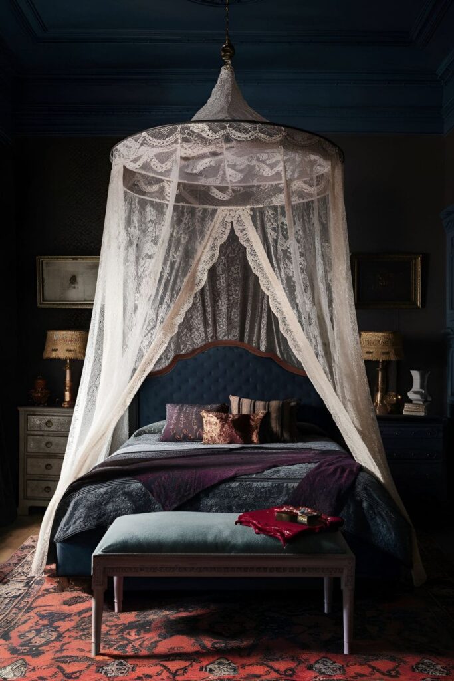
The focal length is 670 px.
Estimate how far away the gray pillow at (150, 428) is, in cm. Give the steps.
Opposite edges: (133, 433), (164, 427)
Actual size ≈ 24.2 cm
Size in pixels = √((164 − 133)² + (433 − 427)²) = 32 px
Distance = focal length × actual size / size in pixels = 670 × 24.2 / 32 = 506.7 cm
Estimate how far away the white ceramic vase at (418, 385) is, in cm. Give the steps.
Opposite edges: (418, 370), (418, 403)
Actual size ≈ 25.8 cm
Size in pixels = 403 − 370 = 33 px
Distance = focal length × actual size / size in pixels = 670 × 25.8 / 33 = 523.8 cm
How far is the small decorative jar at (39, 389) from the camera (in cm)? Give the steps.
Opposite edges: (39, 376), (39, 406)
Actual size ≈ 24.1 cm
Size in pixels = 406 − 376 = 30 px
Distance = focal length × actual size / size in pixels = 670 × 24.1 / 30 = 538.2 cm
